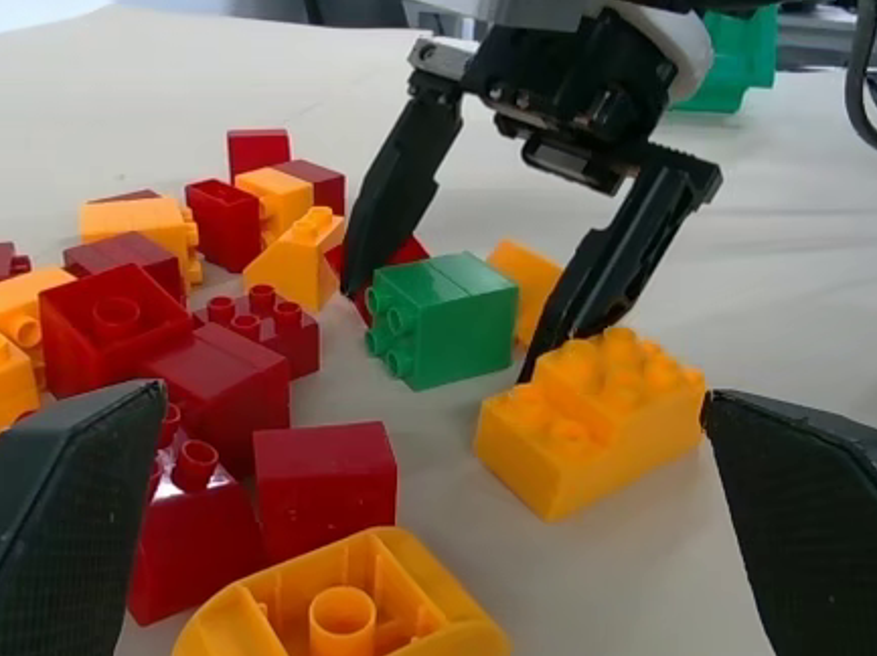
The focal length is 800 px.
depth to the yellow-orange brick = 8 in.
